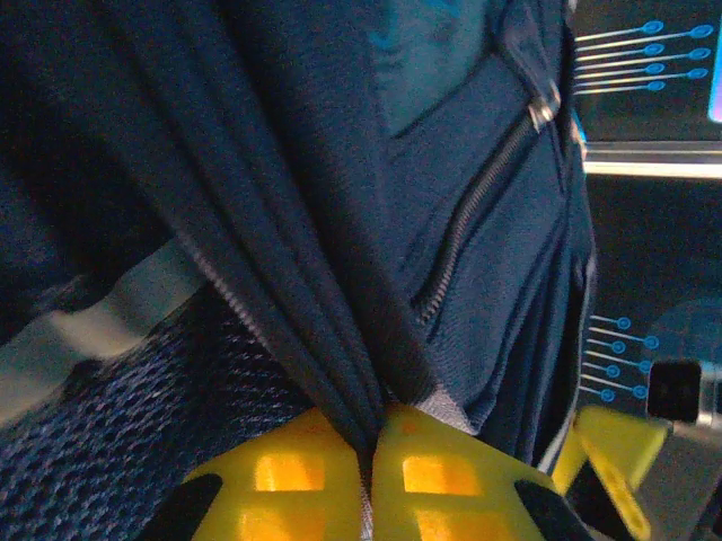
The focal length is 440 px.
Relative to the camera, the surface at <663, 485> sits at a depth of 0.209 m.
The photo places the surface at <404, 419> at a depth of 0.081 m.
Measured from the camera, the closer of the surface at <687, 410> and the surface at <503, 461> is the surface at <503, 461>.
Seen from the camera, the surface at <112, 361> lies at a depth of 0.073 m.
